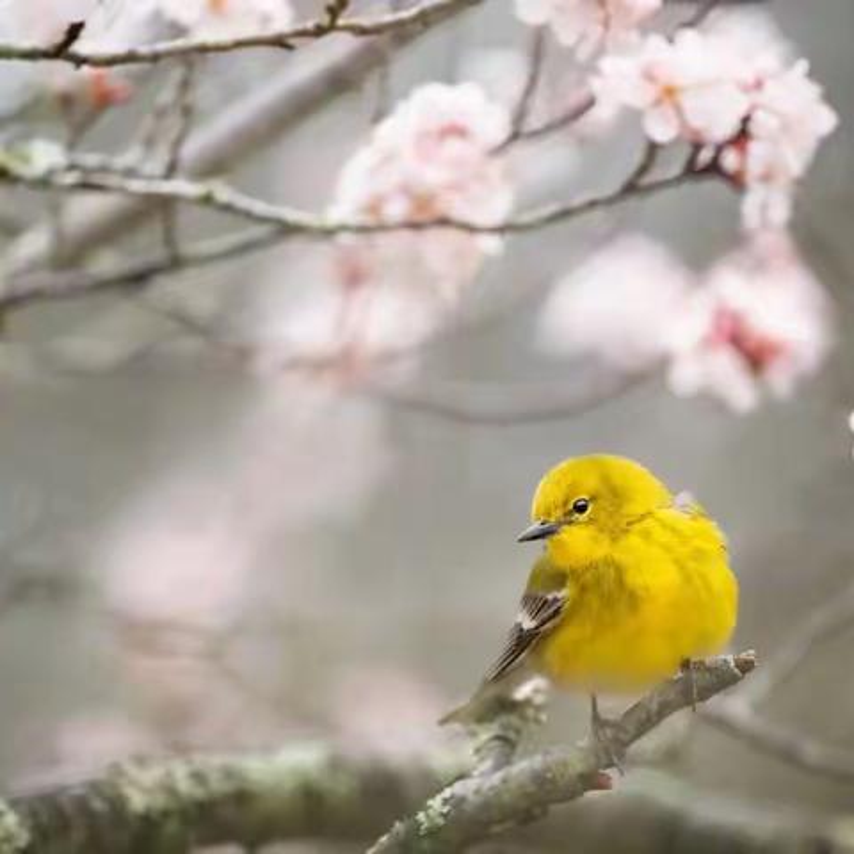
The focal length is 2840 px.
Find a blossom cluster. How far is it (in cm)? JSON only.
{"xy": [696, 317], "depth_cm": 88.5}
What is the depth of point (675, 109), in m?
0.775
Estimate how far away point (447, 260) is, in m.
0.887
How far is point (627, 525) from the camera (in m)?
0.606
